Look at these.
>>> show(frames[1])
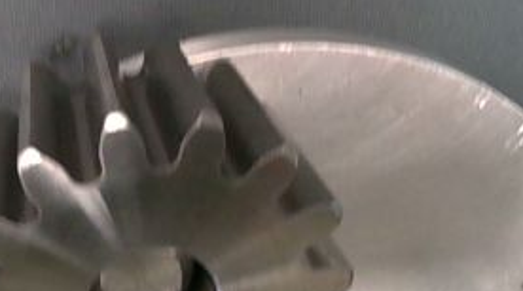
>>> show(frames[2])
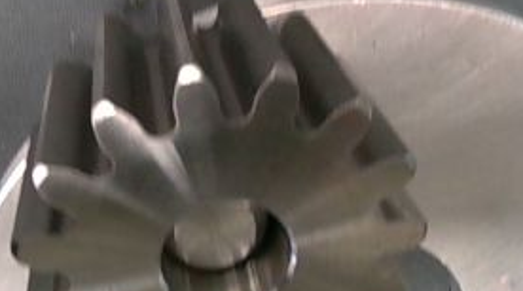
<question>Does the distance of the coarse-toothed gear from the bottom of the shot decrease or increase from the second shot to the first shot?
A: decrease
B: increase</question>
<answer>A</answer>
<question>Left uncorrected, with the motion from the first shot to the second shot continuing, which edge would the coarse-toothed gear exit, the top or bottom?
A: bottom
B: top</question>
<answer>B</answer>
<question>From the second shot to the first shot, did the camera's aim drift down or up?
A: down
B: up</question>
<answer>B</answer>
